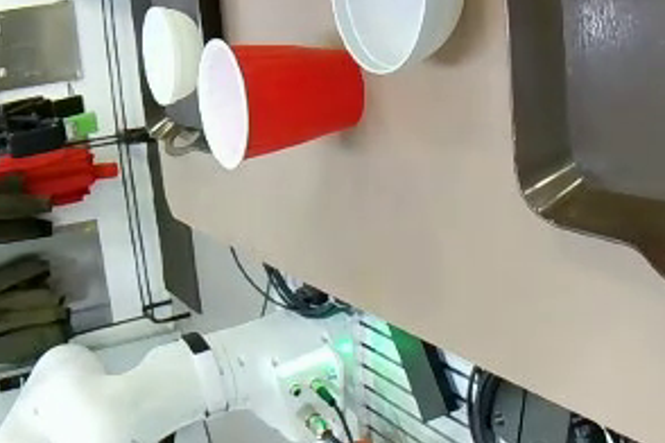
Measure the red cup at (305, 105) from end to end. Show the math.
Physical span ~ 12.9 cm
Opposite edges: (200, 105), (363, 105)
Apparent span = 363 - 200 = 163 px
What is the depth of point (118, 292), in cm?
425.6
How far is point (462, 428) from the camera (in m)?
0.868
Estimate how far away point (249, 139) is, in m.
0.571
